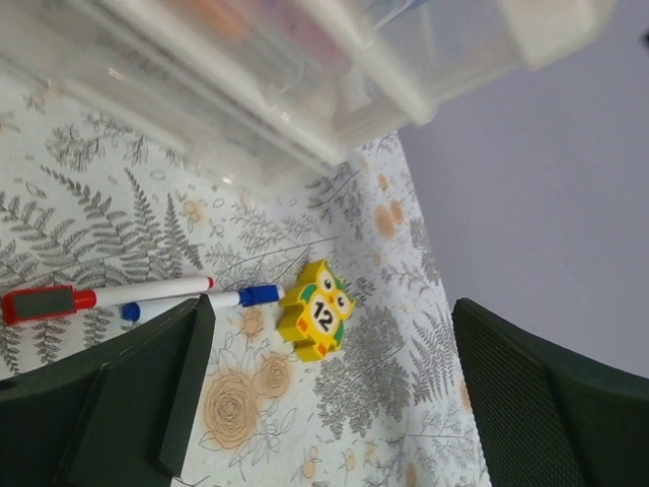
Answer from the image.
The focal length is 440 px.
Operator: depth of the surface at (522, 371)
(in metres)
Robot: Looks like 0.091 m.
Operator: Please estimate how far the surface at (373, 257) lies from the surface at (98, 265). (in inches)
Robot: Just about 10.8 in.
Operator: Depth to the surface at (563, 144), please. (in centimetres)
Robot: Roughly 53.6 cm from the viewpoint.
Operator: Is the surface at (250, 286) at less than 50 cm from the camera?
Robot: yes
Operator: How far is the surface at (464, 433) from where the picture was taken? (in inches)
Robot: The camera is 19.4 in from the surface at (464, 433).
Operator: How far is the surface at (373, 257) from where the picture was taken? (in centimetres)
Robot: Estimated at 44.1 cm.
